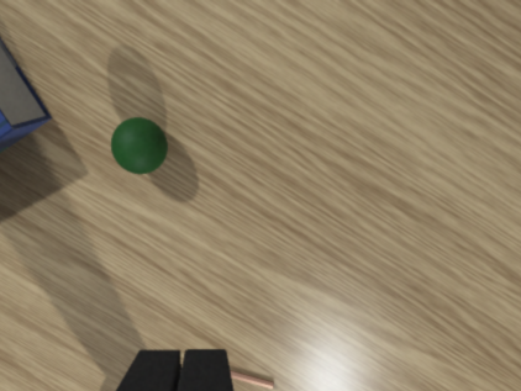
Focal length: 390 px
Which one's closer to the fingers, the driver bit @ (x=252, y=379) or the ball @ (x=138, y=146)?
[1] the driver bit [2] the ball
2

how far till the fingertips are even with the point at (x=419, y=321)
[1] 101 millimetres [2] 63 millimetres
1

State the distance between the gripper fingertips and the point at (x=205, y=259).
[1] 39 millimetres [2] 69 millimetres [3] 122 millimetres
3

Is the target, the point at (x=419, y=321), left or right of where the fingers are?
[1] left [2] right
2

